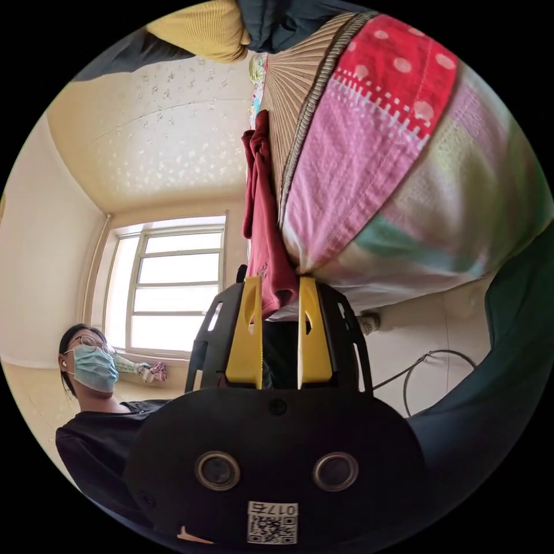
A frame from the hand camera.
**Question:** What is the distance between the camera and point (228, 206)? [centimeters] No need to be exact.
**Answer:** 241 cm

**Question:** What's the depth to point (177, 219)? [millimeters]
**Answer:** 2293 mm

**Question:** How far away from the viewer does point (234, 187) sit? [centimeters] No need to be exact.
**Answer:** 224 cm

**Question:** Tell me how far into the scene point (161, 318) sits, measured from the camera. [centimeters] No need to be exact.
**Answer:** 211 cm

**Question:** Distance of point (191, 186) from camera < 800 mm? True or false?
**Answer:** false

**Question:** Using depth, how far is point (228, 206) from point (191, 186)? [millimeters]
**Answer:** 688 mm

